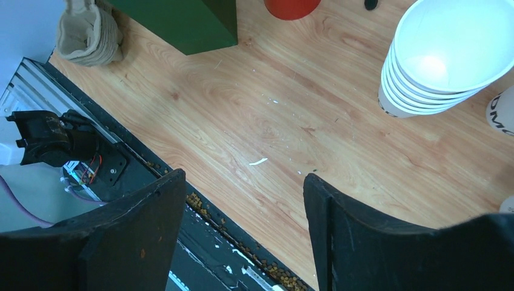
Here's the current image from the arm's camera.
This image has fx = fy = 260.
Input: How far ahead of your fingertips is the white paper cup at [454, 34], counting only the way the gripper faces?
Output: About 120 mm along the axis.
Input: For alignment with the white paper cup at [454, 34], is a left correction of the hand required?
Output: No
